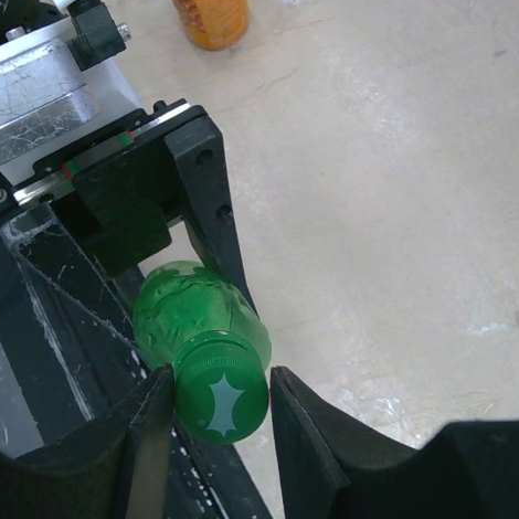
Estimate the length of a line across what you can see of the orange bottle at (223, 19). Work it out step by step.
Physical span ≈ 6.2 cm
Opposite edges: (181, 19), (249, 19)
Apparent span = 249 - 181 = 68 px
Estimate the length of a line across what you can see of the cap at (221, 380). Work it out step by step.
Physical span ≈ 3.3 cm
Opposite edges: (221, 332), (221, 443)
Apparent span = 443 - 332 = 111 px
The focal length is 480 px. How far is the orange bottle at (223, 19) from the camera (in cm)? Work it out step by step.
Depth = focal length × physical span / apparent span = 480 × 6.2 / 68 = 43.8 cm
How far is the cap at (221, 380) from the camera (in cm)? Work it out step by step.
Depth = focal length × physical span / apparent span = 480 × 3.3 / 111 = 14.3 cm
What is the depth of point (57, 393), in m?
0.431
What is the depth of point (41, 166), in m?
0.187
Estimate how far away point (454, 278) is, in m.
0.397
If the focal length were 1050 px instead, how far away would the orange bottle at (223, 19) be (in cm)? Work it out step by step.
Depth = focal length × physical span / apparent span = 1050 × 6.2 / 68 = 95.7 cm
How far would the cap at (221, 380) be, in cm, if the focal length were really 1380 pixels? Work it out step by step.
Depth = focal length × physical span / apparent span = 1380 × 3.3 / 111 = 41.0 cm
